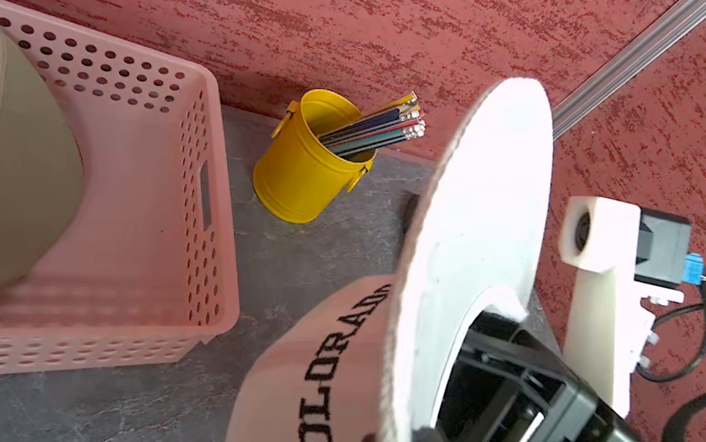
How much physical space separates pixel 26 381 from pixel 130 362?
0.061 meters

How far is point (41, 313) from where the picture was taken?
1.212ft

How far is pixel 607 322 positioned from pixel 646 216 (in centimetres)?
4.7

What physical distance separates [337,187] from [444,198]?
41.8 cm

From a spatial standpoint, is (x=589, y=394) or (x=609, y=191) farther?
(x=609, y=191)

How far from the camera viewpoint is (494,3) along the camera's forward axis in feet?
1.853

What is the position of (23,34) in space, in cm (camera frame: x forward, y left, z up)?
(39.9, 26.4, 14.3)

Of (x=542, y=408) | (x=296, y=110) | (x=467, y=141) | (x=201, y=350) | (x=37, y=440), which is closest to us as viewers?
(x=467, y=141)

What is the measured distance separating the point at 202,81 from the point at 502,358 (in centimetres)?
39.2

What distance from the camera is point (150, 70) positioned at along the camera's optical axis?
0.453 m

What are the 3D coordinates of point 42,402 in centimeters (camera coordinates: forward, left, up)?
(34.8, 20.7, -11.3)

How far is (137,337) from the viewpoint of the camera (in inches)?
13.12

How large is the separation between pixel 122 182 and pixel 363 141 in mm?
229

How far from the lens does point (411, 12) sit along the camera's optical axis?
0.549m

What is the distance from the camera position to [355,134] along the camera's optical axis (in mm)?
493

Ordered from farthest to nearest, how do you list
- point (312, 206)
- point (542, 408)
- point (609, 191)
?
1. point (609, 191)
2. point (312, 206)
3. point (542, 408)

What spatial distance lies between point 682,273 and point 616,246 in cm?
3.0

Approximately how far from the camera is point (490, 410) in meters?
0.181

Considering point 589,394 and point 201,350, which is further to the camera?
point 201,350

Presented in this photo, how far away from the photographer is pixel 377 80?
0.637m

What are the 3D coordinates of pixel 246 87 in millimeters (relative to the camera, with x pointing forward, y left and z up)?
(594, 131, 158)

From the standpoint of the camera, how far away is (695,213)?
0.632 meters

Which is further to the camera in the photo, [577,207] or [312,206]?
[312,206]
